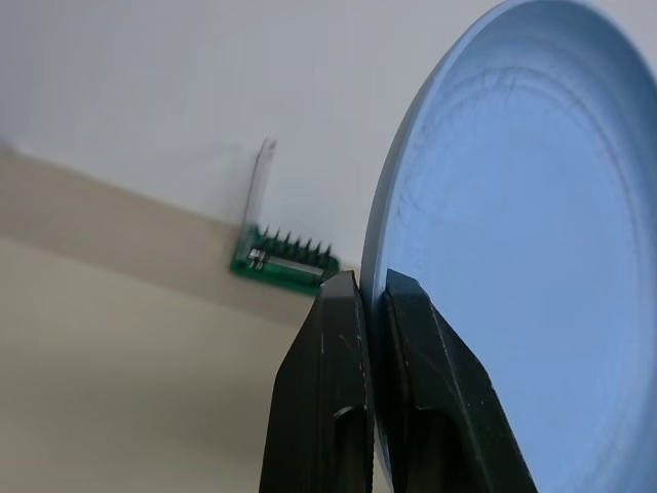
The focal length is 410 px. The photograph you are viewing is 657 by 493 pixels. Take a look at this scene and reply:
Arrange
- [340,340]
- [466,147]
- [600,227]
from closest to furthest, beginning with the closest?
[340,340] → [466,147] → [600,227]

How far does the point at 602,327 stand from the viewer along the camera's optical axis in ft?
0.585

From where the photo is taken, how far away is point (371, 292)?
0.081 meters

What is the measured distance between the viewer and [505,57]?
13.8 centimetres

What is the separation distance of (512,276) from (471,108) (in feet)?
0.198

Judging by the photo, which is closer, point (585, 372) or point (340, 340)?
point (340, 340)

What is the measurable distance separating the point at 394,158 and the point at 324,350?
4.7 cm

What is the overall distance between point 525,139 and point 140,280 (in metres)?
0.406

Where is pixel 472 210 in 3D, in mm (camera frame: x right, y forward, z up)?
(48, 135, 13)

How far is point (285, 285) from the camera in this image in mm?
530

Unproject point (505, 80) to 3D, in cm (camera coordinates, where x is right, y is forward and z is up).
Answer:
(6.2, 14.1, 5.9)

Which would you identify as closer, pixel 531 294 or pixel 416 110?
pixel 416 110

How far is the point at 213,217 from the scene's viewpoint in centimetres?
62.1

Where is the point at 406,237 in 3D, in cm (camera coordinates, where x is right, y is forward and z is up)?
(2.2, 11.7, 0.3)

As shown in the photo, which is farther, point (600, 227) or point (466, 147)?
point (600, 227)

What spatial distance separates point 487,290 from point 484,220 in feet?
0.078

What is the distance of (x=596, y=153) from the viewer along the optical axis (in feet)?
0.569

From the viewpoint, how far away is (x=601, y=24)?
5.97 inches

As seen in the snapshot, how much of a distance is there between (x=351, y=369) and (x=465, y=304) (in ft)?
0.251

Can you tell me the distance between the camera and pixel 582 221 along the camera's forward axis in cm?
17.1

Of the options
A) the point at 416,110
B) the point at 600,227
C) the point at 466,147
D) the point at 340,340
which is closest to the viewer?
the point at 340,340

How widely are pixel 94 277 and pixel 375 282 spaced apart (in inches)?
16.35

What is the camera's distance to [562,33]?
14.6 centimetres
